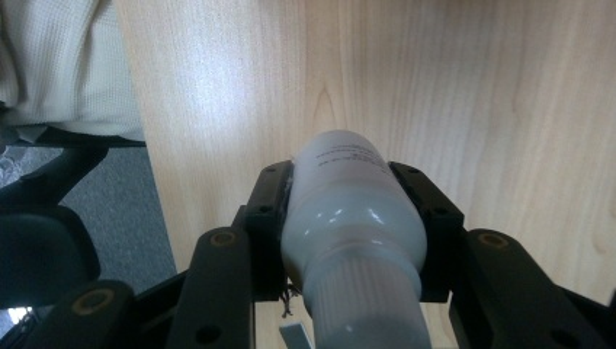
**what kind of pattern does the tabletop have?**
it has a light wood grain pattern with streaks running along it.

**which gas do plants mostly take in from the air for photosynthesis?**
carbon dioxide

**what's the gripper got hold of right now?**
it's holding a white plastic bottle between its two black fingers.

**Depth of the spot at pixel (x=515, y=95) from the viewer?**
~21.0 centimeters

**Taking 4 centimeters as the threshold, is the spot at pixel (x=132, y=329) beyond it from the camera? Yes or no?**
yes

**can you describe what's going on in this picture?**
a black two-fingered gripper is holding a white bottle with a ridged cap over a light wood table. off to the left, past the table's edge, there's some pale textured fabric, a black chair-like part and a grey carpeted floor.

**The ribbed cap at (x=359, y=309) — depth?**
~5.4 centimeters

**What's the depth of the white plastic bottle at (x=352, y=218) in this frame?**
~7.0 centimeters

